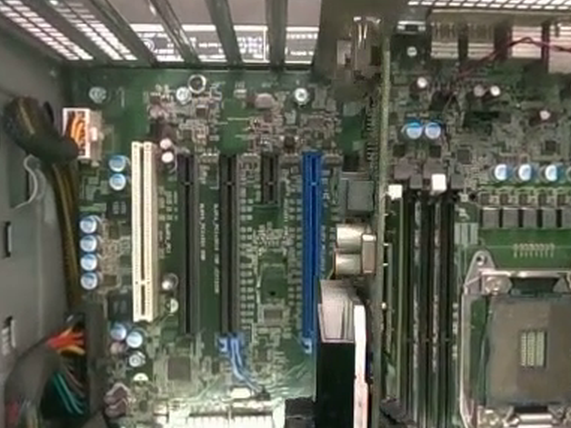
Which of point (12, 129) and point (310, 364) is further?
point (310, 364)

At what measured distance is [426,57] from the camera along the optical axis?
0.291 metres

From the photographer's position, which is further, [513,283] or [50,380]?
[513,283]

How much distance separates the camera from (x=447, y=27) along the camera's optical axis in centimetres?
28.0

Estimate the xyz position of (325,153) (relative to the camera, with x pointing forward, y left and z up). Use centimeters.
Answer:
(29.8, -2.1, 3.0)

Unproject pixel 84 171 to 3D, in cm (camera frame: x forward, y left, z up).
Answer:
(29.6, 9.9, 2.1)

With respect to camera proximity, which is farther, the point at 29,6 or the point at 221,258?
the point at 221,258

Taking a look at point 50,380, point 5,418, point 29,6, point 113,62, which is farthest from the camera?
point 113,62

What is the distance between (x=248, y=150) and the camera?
298mm

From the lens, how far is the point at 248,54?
27.6 centimetres

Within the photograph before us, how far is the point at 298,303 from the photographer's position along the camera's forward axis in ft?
0.977

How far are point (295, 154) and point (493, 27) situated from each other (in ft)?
0.372

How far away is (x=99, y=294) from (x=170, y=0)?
153mm

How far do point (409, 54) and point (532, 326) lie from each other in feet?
0.500

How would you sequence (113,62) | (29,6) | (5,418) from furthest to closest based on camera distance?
1. (113,62)
2. (5,418)
3. (29,6)

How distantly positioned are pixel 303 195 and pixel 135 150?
8.3 centimetres

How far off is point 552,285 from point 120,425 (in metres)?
0.232

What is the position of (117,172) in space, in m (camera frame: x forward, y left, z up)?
(0.292, 0.081, 0.020)

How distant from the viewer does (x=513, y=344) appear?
0.297m

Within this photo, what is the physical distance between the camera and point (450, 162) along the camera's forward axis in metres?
0.298

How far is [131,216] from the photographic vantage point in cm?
29.4

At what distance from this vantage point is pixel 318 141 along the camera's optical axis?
11.74 inches

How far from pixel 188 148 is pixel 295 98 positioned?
59mm
